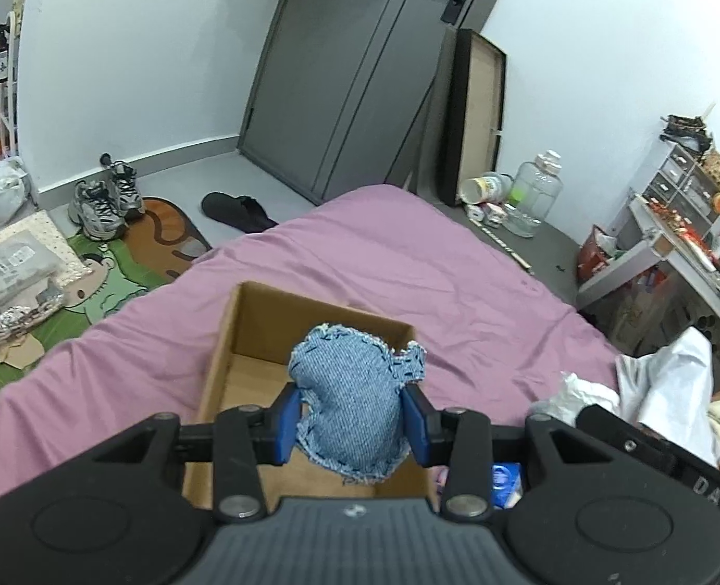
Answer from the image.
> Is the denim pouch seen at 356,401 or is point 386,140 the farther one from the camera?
In this photo, of the denim pouch seen at 356,401 and point 386,140, the more distant one is point 386,140.
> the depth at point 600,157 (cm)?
The camera is separated from point 600,157 by 90.0 centimetres.
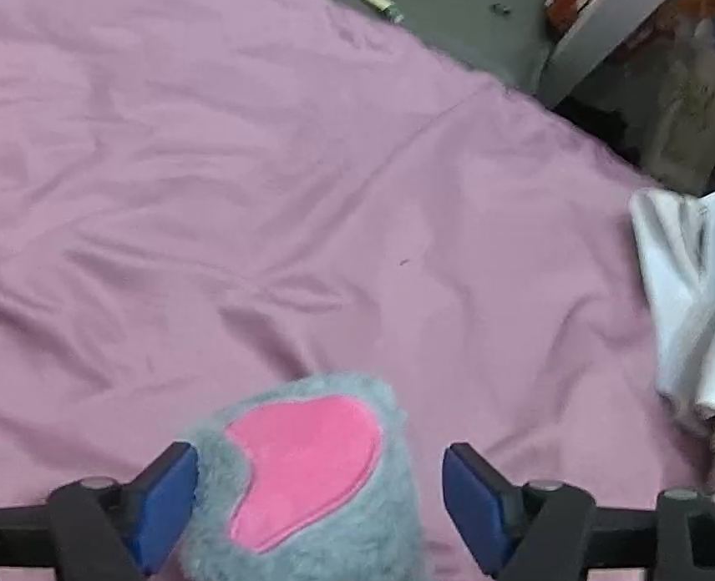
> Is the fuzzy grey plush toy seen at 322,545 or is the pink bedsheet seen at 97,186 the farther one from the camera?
In this photo, of the fuzzy grey plush toy seen at 322,545 and the pink bedsheet seen at 97,186, the more distant one is the pink bedsheet.
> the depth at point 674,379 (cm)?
The camera is separated from point 674,379 by 30.4 centimetres.
